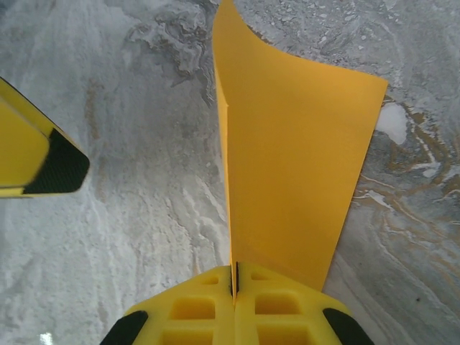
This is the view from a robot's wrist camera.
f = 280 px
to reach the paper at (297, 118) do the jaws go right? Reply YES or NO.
YES
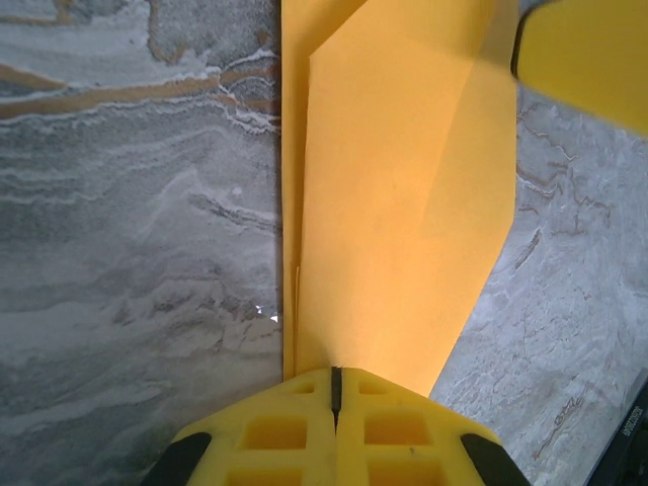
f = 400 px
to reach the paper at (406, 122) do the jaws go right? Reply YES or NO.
YES
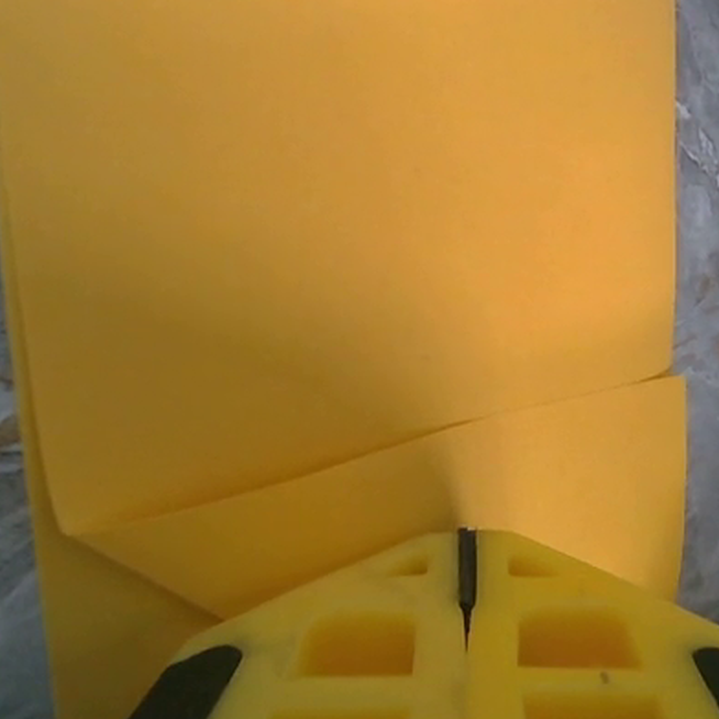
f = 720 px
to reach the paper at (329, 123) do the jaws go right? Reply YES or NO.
NO
